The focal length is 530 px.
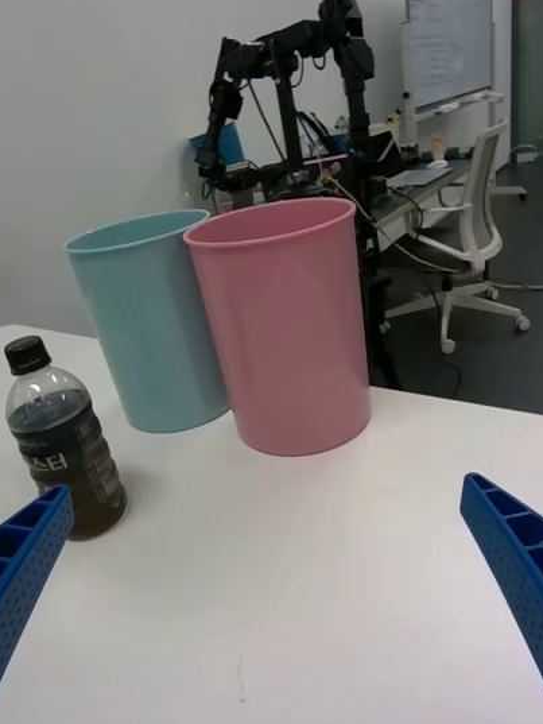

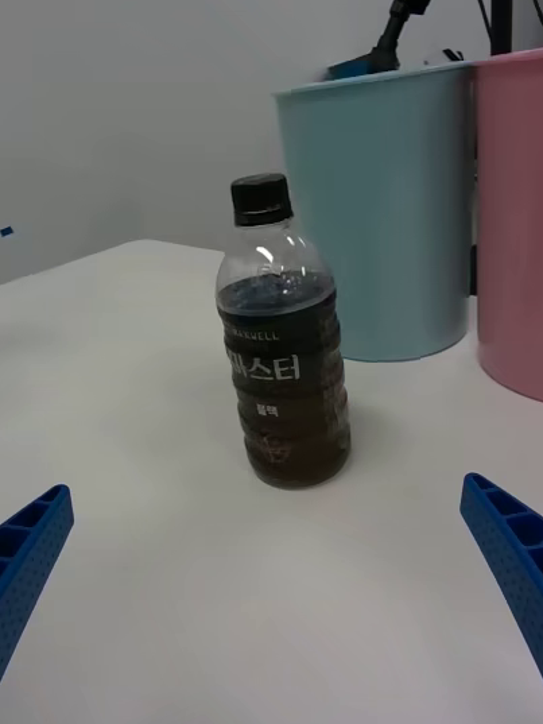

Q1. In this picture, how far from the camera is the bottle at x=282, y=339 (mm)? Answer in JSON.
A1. {"result_mm": 280}

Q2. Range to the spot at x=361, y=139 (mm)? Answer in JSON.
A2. {"result_mm": 368}

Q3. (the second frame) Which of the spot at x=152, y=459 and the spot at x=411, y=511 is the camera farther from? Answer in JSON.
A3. {"result": "spot at x=152, y=459"}

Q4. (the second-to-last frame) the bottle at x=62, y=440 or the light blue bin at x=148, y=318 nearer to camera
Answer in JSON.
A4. {"result": "bottle"}

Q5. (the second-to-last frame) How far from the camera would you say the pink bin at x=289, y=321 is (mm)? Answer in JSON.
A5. {"result_mm": 463}

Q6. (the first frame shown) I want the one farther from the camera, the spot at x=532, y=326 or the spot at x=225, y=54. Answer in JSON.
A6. {"result": "spot at x=532, y=326"}

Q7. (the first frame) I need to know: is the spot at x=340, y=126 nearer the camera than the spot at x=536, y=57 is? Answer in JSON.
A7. {"result": true}

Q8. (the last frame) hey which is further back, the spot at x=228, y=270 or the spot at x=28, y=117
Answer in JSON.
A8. {"result": "spot at x=28, y=117"}

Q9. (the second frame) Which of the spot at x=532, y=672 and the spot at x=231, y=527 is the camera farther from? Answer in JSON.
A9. {"result": "spot at x=231, y=527"}

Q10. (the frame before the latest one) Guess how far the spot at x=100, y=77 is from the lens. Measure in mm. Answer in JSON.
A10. {"result_mm": 1729}

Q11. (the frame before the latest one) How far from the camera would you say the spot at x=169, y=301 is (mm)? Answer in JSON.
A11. {"result_mm": 542}

